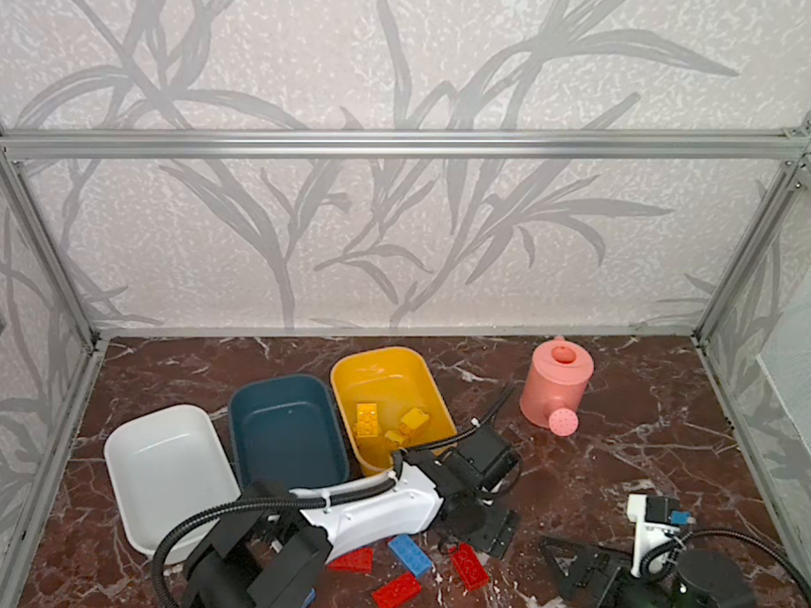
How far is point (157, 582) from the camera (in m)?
0.523
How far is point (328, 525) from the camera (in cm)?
56.0
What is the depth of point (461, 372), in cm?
117.5
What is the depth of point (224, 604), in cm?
54.1
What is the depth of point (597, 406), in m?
1.123
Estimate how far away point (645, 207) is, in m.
1.073
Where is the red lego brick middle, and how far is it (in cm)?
(406, 588), 89.6 cm
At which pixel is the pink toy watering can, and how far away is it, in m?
(559, 367), 1.022 m
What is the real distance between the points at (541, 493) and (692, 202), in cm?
53.9
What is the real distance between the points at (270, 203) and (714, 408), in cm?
83.6
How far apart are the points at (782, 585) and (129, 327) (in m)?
1.178
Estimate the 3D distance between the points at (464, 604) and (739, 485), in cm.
49.5
